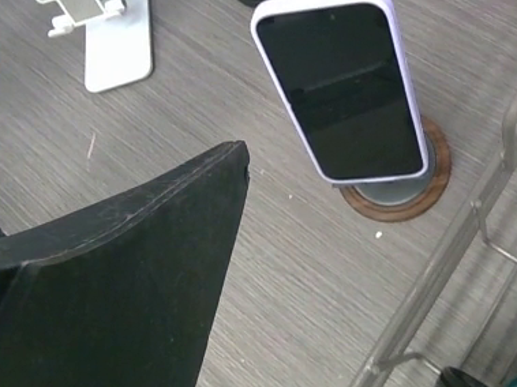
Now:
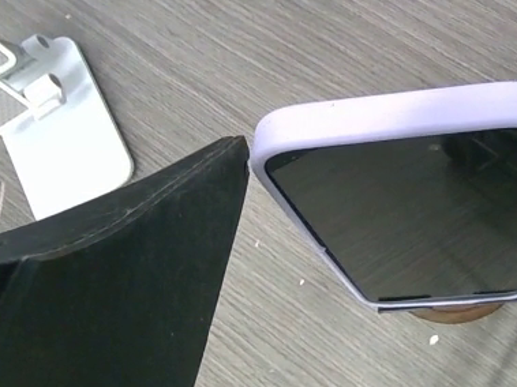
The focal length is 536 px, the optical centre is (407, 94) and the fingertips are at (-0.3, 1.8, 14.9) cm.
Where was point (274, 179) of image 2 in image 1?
[261, 41]
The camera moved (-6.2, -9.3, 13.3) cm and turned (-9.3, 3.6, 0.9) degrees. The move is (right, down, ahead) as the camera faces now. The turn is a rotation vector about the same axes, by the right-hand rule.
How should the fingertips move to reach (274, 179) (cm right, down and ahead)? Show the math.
Same point in image 1: (261, 41)
Lens distortion: small
With the camera's turn undone = (261, 41) rotated by (9.3, -3.6, -0.9) degrees = (217, -48)
Disparity in y = -48 − 179 = -227 px
Pixels from centre = -48 − 94 = -142 px
Depth = (focal length × move down − pixels from centre × move ahead) / disparity = (536 × (-9.3) − (-142) × 13.3) / (-227) = (-4984.8 − (-1888.6)) / (-227) = -3096.2 / (-227) = 13.6 cm
Right of the camera = (x − centre x) × depth / focal length = (274 − 407) × 13.6 / 536 = -3.4 cm
Down from the camera = (y − centre y) × depth / focal length = (179 − 94) × 13.6 / 536 = 2.2 cm
From the fingertips = (right, down, depth) − fingertips = (-3.4, 2.2, 13.6) − (-0.3, 1.8, 14.9) = (-3.1, 0.4, -1.3) cm
Is that point where the fingertips would close? maybe
